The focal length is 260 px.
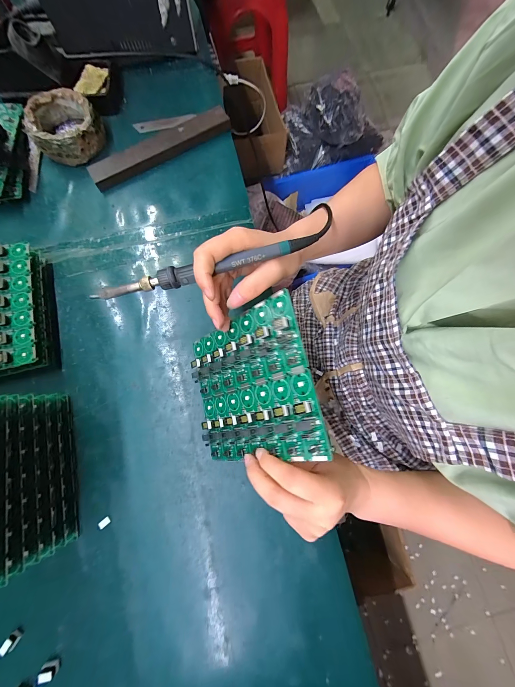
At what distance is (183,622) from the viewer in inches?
9.91

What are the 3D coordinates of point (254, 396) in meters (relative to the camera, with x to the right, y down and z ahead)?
(-0.003, 0.050, 0.242)

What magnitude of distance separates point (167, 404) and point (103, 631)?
22.3 cm

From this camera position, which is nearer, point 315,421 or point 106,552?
point 315,421

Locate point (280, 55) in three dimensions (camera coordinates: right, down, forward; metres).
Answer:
(0.095, -1.201, 1.073)

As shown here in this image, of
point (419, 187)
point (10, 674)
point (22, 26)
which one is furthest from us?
point (22, 26)

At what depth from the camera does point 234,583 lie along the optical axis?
10.23 inches

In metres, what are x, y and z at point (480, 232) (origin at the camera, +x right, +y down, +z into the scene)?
(0.150, -0.075, 0.173)

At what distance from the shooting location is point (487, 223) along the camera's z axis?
16.9cm

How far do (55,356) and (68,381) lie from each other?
3.2 centimetres

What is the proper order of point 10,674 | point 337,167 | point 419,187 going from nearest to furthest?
point 419,187, point 10,674, point 337,167

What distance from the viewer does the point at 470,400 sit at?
17.5cm

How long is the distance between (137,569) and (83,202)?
450 mm

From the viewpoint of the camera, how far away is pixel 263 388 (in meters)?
0.233

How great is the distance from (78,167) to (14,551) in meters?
0.452

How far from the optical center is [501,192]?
160mm

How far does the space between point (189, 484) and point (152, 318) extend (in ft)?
0.644

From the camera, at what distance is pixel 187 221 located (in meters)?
0.349

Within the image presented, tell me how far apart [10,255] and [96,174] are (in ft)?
0.483

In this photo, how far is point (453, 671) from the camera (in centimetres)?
77.4

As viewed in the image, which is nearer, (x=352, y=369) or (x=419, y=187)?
(x=419, y=187)

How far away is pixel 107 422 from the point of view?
29.2 centimetres

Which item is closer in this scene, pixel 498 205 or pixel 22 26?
pixel 498 205
